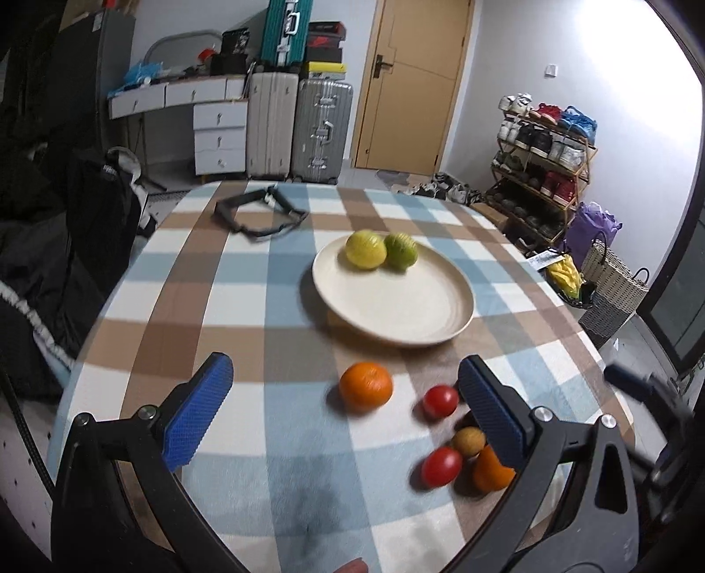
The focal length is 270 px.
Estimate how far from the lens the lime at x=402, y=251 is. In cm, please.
34.6 centimeters
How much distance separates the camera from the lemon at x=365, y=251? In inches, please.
13.1 inches
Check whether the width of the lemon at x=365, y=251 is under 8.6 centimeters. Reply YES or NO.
YES
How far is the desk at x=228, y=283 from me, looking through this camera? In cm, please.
30.2 centimeters
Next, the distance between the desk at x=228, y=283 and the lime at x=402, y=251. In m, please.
0.220 meters
